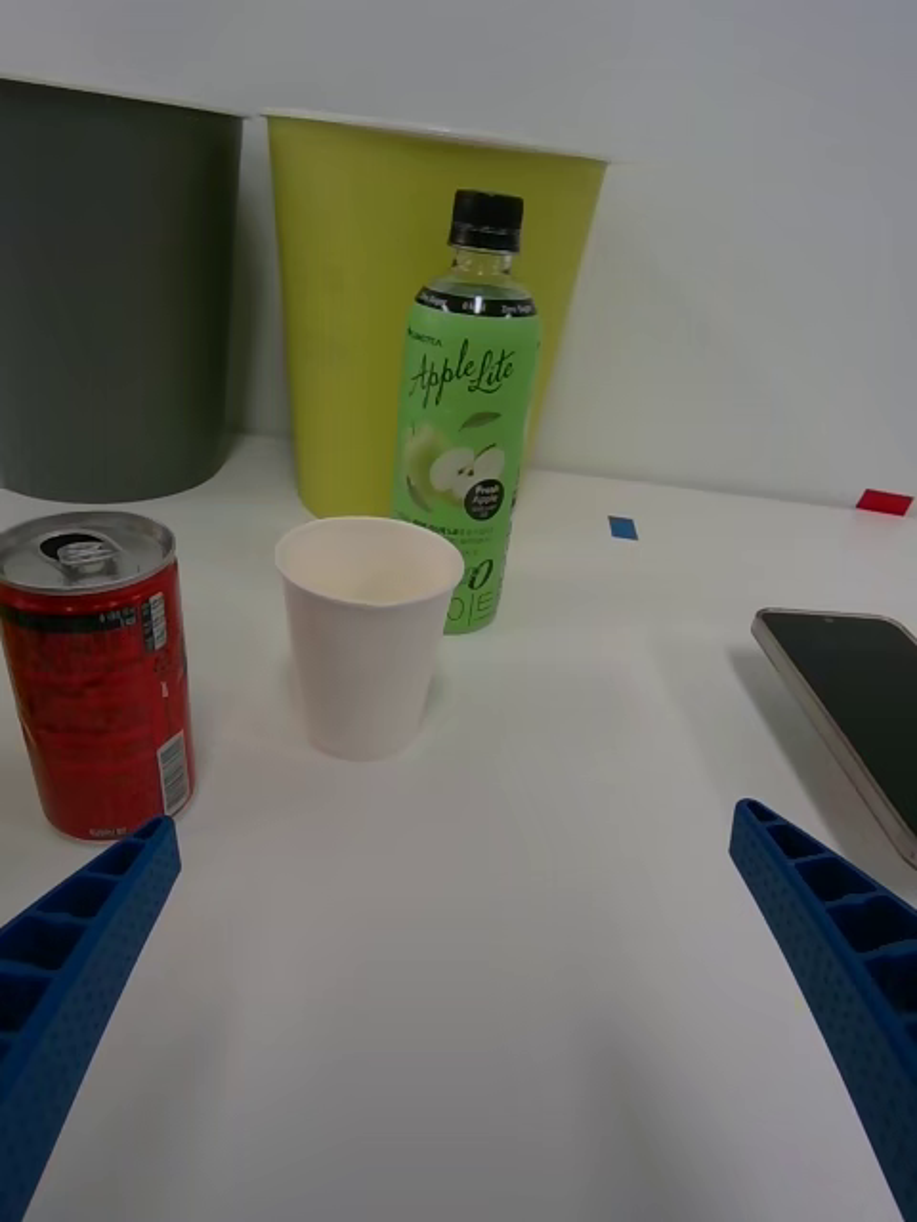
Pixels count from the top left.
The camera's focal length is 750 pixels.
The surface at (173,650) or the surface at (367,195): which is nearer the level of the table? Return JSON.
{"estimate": "surface at (173,650)"}
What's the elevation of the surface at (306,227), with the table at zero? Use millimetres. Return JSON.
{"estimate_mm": 177}
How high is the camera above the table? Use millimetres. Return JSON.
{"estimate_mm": 215}
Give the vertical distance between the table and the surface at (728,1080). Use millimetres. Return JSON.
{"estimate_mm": 0}
